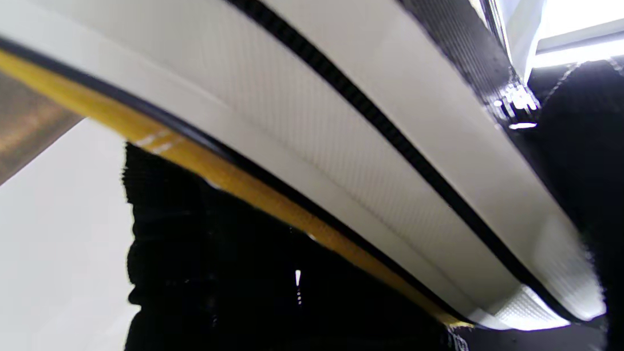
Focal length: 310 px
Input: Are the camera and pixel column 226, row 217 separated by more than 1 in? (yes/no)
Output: Yes
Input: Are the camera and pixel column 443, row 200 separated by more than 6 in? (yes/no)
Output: No
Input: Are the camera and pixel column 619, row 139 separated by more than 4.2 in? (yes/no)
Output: No
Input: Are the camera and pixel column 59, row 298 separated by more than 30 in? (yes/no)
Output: No
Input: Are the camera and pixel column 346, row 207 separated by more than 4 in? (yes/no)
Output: No
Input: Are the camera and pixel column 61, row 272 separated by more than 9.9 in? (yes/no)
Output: Yes
